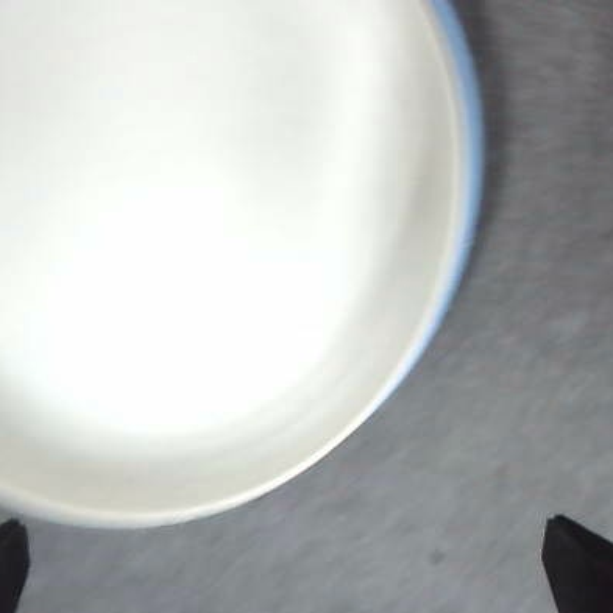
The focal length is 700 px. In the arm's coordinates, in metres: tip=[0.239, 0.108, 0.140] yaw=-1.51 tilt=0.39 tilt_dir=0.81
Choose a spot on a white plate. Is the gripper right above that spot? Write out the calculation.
White plate: pixel (136, 248)
Where the gripper would land: (381, 427)
Gap right in the image ≈ -0.084 m
Gap up in the image ≈ 0.060 m
Image right, in the arm's axes = (cos(yaw), sin(yaw)) = (cos(-1.51), sin(-1.51)) = (0.061, -0.998)
Image up, in the arm's axes = (-sin(yaw), cos(yaw)) = (0.998, 0.061)
Move = gap right * image right + gap up * image up = -0.084 * (0.061, -0.998) + 0.060 * (0.998, 0.061) = (0.055, 0.087) m
Target = tip + move = (0.239, 0.108) + (0.055, 0.087) = (0.294, 0.195) m
Length of the move = sqrt(0.055^2 + 0.087^2) = 0.103 m
Lined up (within 0.02 m)? 0.103 >= 0.02, so no
